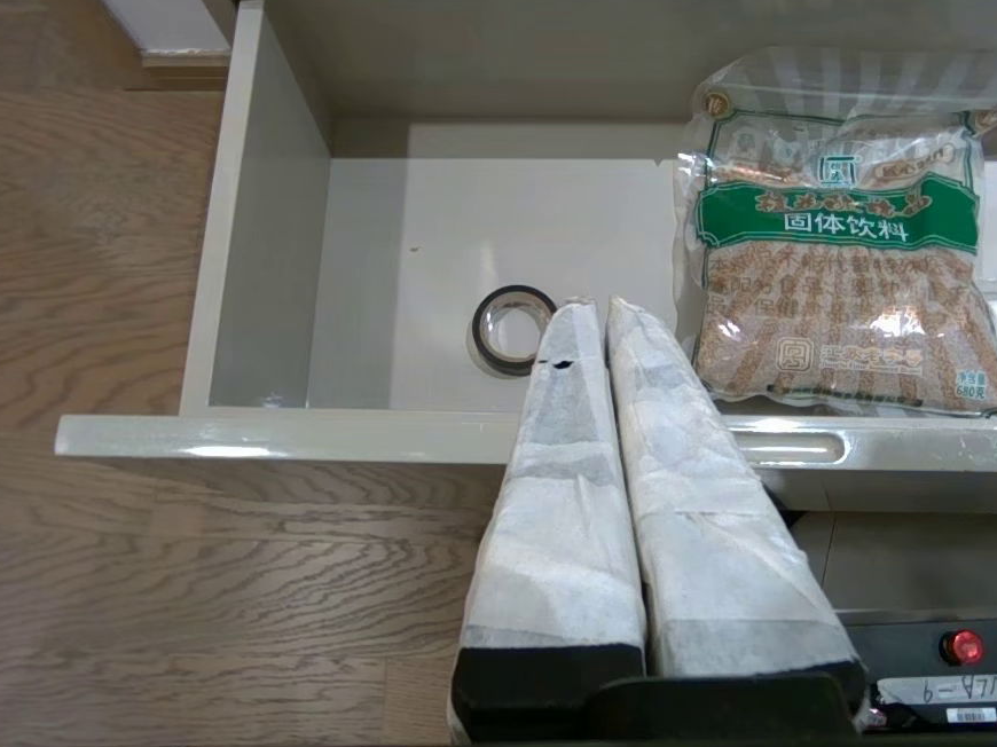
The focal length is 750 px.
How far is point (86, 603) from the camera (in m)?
0.918
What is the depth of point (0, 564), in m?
0.935
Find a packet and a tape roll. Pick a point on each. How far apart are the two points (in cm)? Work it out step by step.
Packet: at (840, 270), depth ≈ 50.6 cm
Tape roll: at (513, 327), depth ≈ 56.4 cm
Offset across the image ≈ 22.6 cm
Depth offset = 56.4 - 50.6 = 5.8 cm
Straight-line distance = √(offset across the image² + depth offset²) = √(22.6² + 5.8²) = 23.3 cm
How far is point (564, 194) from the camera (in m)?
0.599
